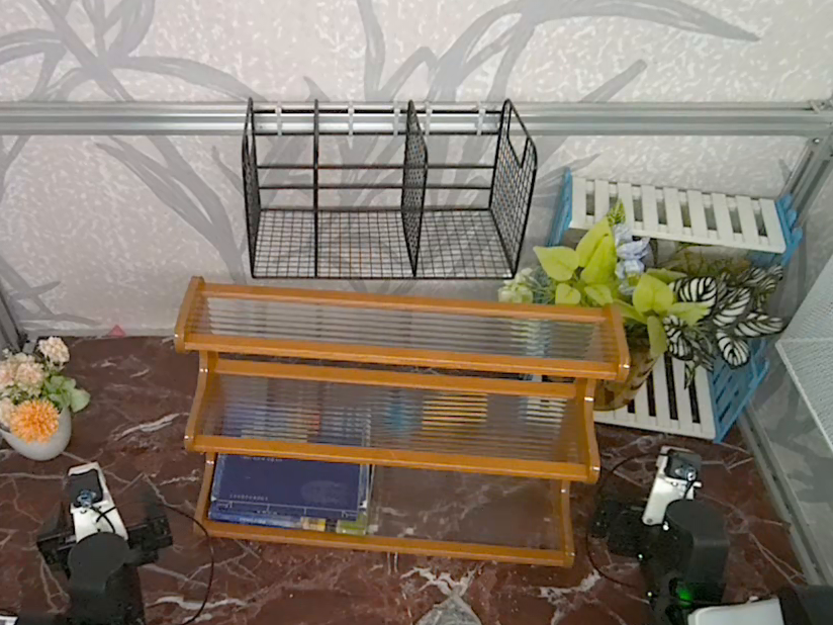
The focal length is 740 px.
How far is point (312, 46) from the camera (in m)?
0.914
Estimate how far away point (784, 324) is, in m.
0.912
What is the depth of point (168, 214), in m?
1.095
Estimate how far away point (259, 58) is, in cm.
92.6
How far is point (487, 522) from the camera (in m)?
1.021
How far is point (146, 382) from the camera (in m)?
1.175
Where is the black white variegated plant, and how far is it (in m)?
(734, 291), 0.913 m
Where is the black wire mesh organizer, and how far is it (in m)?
(367, 191), 1.073 m
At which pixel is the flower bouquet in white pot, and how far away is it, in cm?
(31, 396), 99.9 cm
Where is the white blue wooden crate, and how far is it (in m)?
(703, 397), 1.133 m
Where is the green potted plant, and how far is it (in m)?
(606, 265), 0.943 m
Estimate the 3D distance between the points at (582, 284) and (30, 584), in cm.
80.3
